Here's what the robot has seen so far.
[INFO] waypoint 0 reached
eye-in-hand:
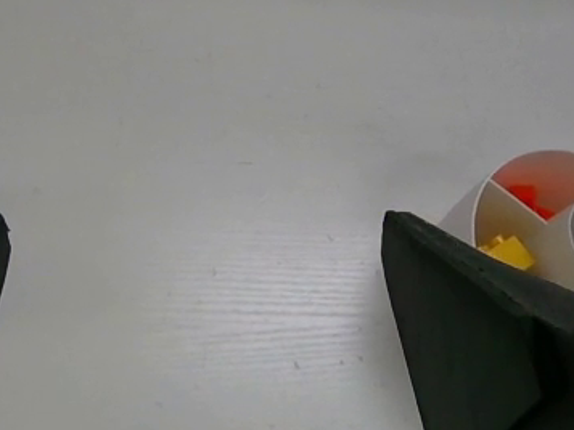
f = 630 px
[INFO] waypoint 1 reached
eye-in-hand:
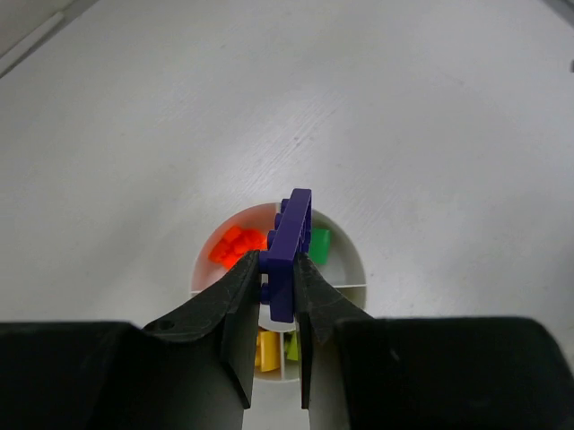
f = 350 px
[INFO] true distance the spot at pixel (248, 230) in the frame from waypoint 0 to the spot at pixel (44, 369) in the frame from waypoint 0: 0.161 m.
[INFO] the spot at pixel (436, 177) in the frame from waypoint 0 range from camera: 0.503 m.
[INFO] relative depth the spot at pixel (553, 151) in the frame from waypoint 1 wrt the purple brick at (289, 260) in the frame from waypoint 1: 0.308 m.
